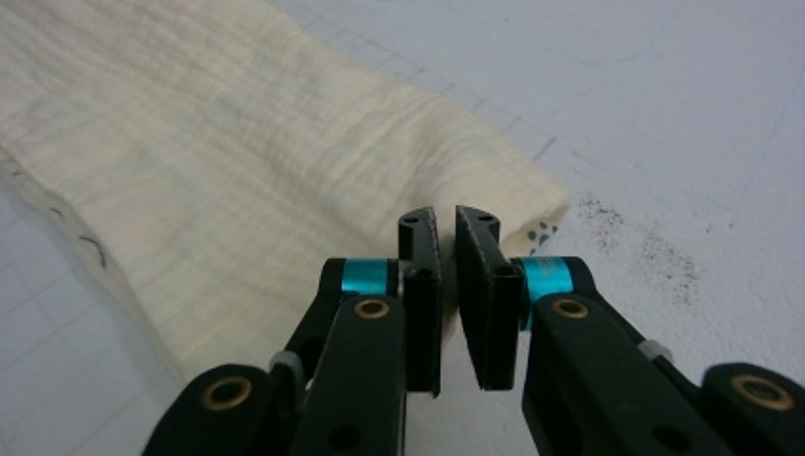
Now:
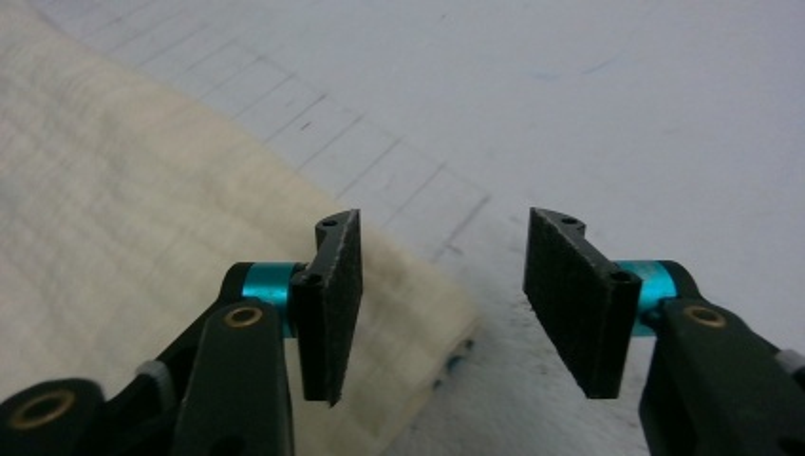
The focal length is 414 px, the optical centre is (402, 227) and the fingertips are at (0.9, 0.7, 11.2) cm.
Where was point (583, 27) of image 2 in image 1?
[617, 28]
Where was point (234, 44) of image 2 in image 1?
[347, 31]
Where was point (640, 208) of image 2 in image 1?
[667, 149]
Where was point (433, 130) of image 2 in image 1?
[509, 94]
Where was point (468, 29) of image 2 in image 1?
[527, 27]
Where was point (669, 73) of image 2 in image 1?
[685, 61]
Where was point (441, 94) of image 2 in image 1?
[512, 71]
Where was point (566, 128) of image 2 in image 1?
[608, 97]
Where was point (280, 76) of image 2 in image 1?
[386, 55]
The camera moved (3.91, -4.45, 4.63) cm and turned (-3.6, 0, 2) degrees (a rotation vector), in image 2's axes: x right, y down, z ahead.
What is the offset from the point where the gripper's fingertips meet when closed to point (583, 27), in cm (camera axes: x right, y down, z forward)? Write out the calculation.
In image 1: (617, 28)
Lens distortion: small
Corrected for the turn = (617, 28) rotated by (3.6, 0, -2) degrees = (616, -13)
Shift in y = -13 − 27 = -40 px
Pixels from centre = -13 − 227 = -240 px
Depth = (focal length × move down − pixels from centre × move ahead) ÷ shift = (414 × (-4.45) − (-240) × 4.63) ÷ (-40) = (-1842.3 − (-1111.2)) ÷ (-40) = -731.1 ÷ (-40) = 18.3 cm
Right of the camera ≈ 8.1 cm
Down from the camera ≈ -8.9 cm
From the fingertips = (right, down, depth) − fingertips = (8.1, -8.9, 18.3) − (0.9, 0.7, 11.2) = (7.2, -9.6, 7.1) cm
Between the fingers? no
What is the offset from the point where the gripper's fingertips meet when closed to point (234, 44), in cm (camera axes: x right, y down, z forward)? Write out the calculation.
In image 1: (347, 31)
Lens distortion: small
Corrected for the turn = (347, 31) rotated by (3.6, 0, -2) degrees = (338, 0)
Shift in x = 338 − 234 = 104 px
Pixels from centre = 338 − 402 = -64 px
Depth = (focal length × move right − pixels from centre × move ahead) ÷ shift = (414 × 3.91 − (-64) × 4.63) ÷ 104 = (1618.74 − (-296.32)) ÷ 104 = 1915.06 ÷ 104 = 18.4 cm
Right of the camera = (x − centre x) × depth ÷ focal length = (234 − 402) × 18.4 ÷ 414 = -7.5 cm
Down from the camera = (y − centre y) × depth ÷ focal length = (44 − 227) × 18.4 ÷ 414 = -8.1 cm
From the fingertips = (right, down, depth) − fingertips = (-7.5, -8.1, 18.4) − (0.9, 0.7, 11.2) = (-8.4, -8.8, 7.2) cm
Between the fingers? no
